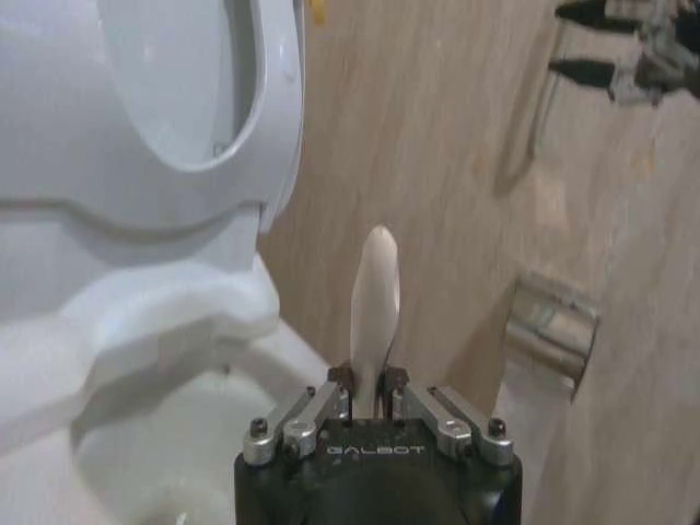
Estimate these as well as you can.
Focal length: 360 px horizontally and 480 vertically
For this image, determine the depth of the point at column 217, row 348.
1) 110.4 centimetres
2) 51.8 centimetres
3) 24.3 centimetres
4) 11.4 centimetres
2

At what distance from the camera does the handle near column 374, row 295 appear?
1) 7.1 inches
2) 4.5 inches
1

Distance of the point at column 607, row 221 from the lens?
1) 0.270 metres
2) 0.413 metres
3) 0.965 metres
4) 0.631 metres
4

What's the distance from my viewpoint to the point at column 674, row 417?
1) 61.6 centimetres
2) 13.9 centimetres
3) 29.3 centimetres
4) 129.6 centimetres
1

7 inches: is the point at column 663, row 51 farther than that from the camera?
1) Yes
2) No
1

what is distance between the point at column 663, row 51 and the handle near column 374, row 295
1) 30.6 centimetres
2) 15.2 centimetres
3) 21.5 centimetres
1

